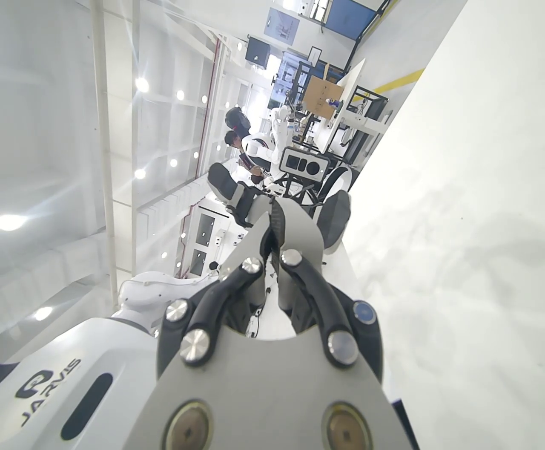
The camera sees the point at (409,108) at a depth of 0.43 meters.
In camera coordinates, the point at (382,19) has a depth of 2.96 meters.
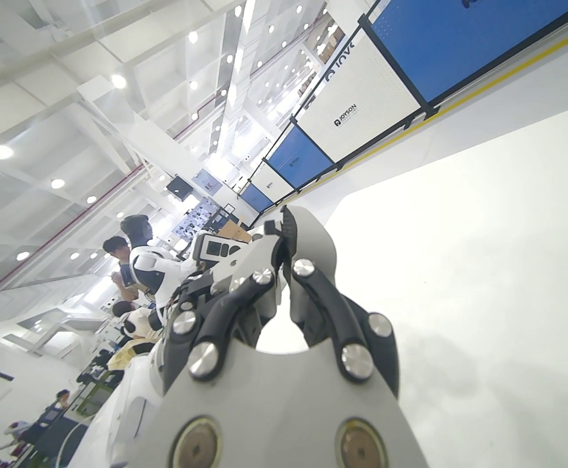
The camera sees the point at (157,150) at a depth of 4.91 meters.
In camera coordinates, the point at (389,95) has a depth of 2.09 meters.
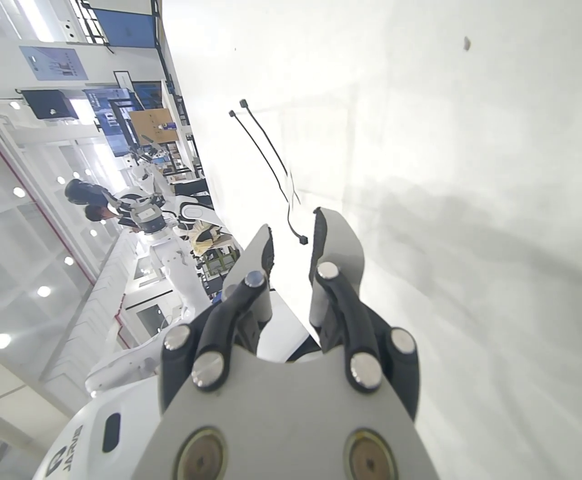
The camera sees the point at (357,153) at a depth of 0.13 meters.
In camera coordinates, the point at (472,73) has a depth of 0.07 meters.
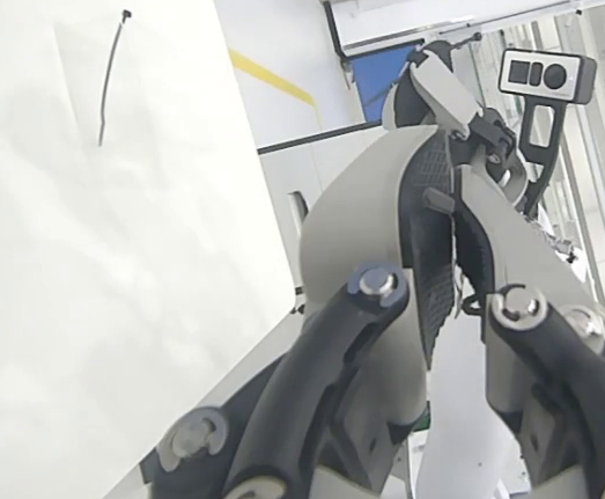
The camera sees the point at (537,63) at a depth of 0.35 meters.
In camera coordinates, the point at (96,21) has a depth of 0.47 meters.
